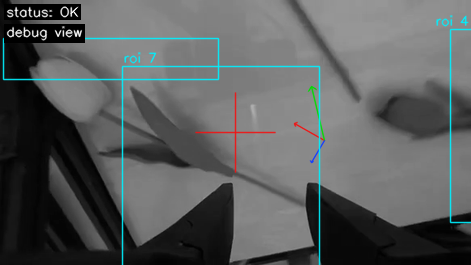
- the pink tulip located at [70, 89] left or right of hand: left
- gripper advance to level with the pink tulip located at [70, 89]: 8.1 centimetres
